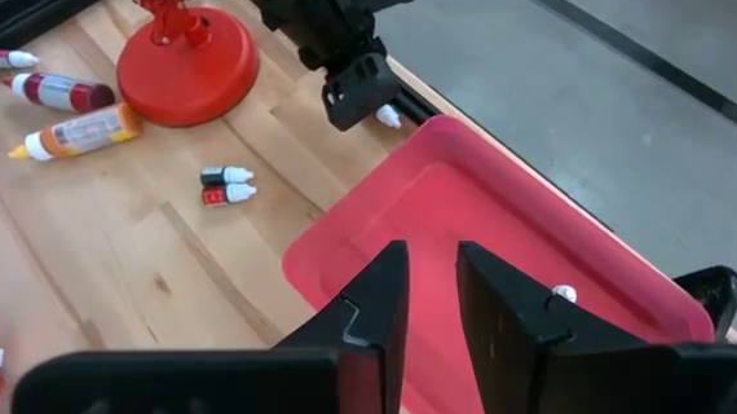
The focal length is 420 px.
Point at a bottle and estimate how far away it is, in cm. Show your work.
Position in the image: (107, 127)
Edge pixels: (68, 121), (78, 154)
Apparent size = √((78 − 68)² + (154 − 121)²) = 34 px
Actual size ≈ 3.3 cm
Depth = focal length × actual size / apparent size = 420 × 3.3 / 34 = 40.8 cm
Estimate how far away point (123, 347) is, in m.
0.352
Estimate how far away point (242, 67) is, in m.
0.439
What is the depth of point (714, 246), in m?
1.240
